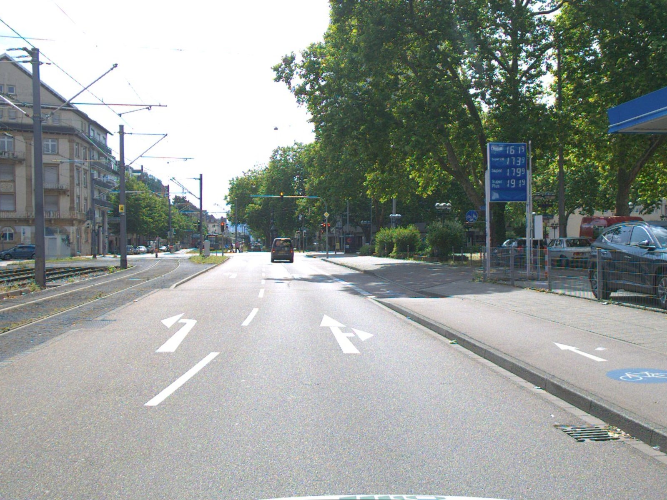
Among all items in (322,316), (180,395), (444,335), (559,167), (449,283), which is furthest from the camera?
(559,167)

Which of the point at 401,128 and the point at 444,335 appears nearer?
the point at 444,335

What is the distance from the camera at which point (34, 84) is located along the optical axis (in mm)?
22422

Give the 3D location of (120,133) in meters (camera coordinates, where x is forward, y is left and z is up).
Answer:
(37.25, 11.63, 6.10)

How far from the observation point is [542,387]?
721 centimetres

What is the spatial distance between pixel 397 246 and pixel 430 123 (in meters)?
18.6

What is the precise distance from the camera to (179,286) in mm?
22059

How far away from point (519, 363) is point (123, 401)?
4563mm

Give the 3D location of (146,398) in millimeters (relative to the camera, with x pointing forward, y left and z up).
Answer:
(6589, 1805, -1369)

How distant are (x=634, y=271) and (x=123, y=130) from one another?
101ft

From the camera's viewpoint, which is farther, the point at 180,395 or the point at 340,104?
the point at 340,104

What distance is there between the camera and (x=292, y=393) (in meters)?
6.86

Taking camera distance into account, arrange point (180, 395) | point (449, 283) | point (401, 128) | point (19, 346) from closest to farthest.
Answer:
point (180, 395) → point (19, 346) → point (449, 283) → point (401, 128)

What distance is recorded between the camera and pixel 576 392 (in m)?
6.59

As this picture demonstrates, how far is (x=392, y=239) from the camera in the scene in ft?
193

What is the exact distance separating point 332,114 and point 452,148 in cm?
816

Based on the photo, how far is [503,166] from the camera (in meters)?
22.0

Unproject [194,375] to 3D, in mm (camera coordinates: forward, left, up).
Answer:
(7663, 1568, -1349)

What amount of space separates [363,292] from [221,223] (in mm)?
44802

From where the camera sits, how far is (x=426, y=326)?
12.5 meters

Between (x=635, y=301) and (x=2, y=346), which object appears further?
(x=635, y=301)

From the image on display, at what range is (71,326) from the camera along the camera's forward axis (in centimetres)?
1212

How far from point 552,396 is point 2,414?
524cm
